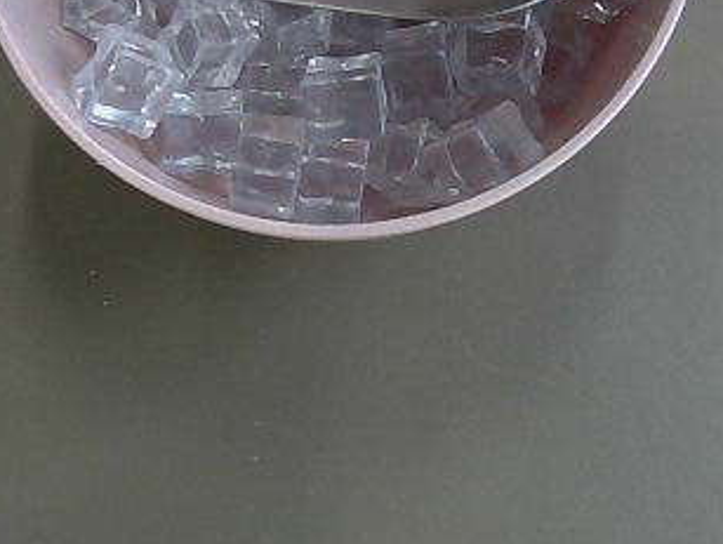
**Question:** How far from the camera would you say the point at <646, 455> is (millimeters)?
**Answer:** 363 mm

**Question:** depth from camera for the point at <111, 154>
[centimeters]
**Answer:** 28.8 cm

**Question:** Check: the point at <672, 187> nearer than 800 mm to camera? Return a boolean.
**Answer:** true

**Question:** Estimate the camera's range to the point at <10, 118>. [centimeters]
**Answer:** 38.7 cm

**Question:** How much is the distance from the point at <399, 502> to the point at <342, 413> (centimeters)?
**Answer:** 3.5 cm

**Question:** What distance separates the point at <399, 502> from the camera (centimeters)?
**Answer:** 36.1 cm

